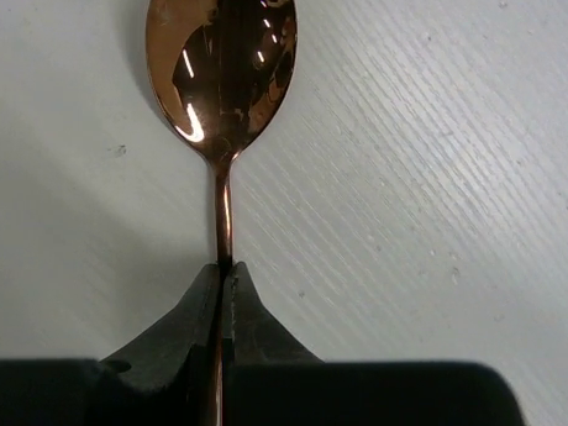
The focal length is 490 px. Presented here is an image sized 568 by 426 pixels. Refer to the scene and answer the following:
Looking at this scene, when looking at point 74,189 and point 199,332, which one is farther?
point 74,189

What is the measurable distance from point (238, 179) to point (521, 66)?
9.3 centimetres

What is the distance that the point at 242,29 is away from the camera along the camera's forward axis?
0.13 m

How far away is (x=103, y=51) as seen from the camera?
0.13 meters

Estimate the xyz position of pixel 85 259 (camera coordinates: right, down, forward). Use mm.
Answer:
(-60, 14, 144)

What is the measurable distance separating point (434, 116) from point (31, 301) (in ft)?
0.45

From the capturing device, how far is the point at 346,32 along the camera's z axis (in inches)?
5.64

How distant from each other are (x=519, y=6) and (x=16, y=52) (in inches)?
5.77

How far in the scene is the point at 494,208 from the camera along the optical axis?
0.16 m

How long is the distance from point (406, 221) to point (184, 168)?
0.07 meters

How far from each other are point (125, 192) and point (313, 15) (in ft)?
0.24

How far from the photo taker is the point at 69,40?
0.13 m

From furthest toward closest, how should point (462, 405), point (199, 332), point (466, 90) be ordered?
1. point (466, 90)
2. point (199, 332)
3. point (462, 405)

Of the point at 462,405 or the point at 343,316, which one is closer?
the point at 462,405

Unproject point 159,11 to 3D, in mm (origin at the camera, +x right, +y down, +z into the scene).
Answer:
(-33, -53, 126)

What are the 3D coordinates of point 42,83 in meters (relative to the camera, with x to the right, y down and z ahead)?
(-0.068, -0.036, 0.131)

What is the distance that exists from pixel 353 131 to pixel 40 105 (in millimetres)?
92

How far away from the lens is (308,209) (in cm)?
15.2

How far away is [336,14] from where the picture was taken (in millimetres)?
142

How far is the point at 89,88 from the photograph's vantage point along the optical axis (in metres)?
0.13

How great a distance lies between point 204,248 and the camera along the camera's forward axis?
5.88 inches

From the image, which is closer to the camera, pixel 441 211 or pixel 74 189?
pixel 74 189

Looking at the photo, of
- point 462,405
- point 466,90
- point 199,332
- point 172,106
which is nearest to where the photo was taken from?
point 462,405
